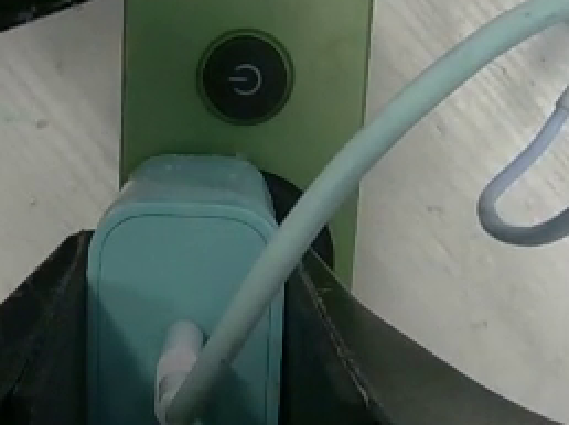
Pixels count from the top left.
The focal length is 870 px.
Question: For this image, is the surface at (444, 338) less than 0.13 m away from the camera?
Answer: No.

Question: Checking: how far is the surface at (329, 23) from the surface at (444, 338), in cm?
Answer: 9.3 cm.

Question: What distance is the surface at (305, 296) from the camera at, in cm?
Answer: 11.4 cm.

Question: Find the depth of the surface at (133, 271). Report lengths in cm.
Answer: 11.9 cm.

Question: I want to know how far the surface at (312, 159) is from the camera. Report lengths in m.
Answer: 0.159 m.

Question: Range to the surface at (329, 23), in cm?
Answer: 15.5 cm.

